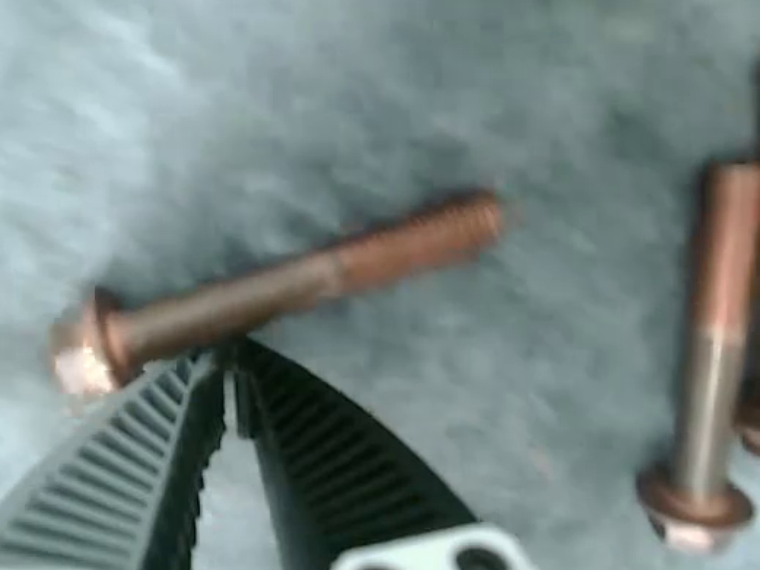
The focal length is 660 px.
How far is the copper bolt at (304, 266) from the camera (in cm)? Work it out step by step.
Real span ≈ 8.3 cm
Opposite edges: (51, 361), (494, 196)
Span in pixels = sqrt((494 - 51)^2 + (361 - 196)^2) = 473 px
Depth = focal length * real span / span in pixels = 660 * 8.3 / 473 = 11.6 cm
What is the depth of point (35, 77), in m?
0.106
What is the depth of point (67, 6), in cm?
10.3
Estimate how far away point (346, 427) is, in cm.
10.1
